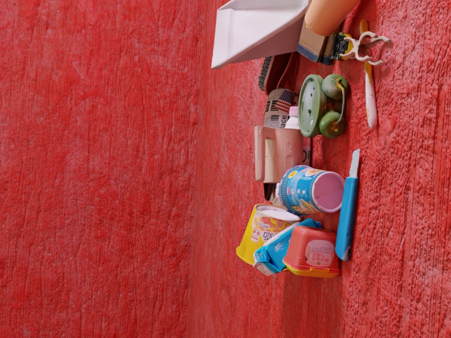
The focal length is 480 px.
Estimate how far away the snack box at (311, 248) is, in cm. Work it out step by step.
Opposite edges: (283, 259), (339, 259)
Real size across the line of sight ~ 10.1 cm
Apparent size = 339 - 283 = 56 px
Depth = focal length * real size / apparent size = 480 * 10.1 / 56 = 86.6 cm
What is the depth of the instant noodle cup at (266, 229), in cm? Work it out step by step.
Opposite edges: (237, 255), (286, 210)
Real size across the line of sight ~ 14.5 cm
Apparent size = sqrt((286 - 237)**2 + (255 - 210)**2) = 67 px
Depth = focal length * real size / apparent size = 480 * 14.5 / 67 = 103.9 cm
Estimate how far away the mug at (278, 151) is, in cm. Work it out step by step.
Opposite edges: (274, 128), (274, 183)
Real size across the line of sight ~ 10.7 cm
Apparent size = 183 - 128 = 55 px
Depth = focal length * real size / apparent size = 480 * 10.7 / 55 = 93.4 cm
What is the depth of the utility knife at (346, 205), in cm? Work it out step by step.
Opposite edges: (354, 150), (342, 260)
Real size across the line of sight ~ 18.6 cm
Apparent size = sqrt((354 - 342)**2 + (260 - 150)**2) = 111 px
Depth = focal length * real size / apparent size = 480 * 18.6 / 111 = 80.4 cm
